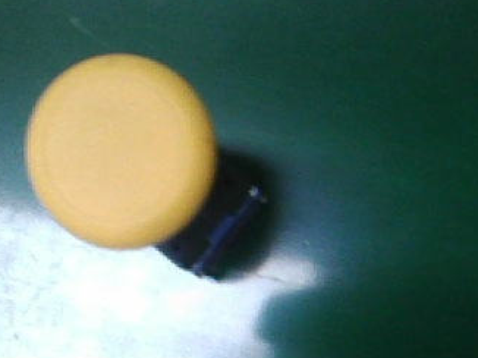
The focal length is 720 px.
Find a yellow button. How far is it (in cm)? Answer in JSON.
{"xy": [122, 157], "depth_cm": 14.3}
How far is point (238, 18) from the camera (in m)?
0.215
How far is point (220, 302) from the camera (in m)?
0.213
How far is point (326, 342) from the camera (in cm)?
20.9
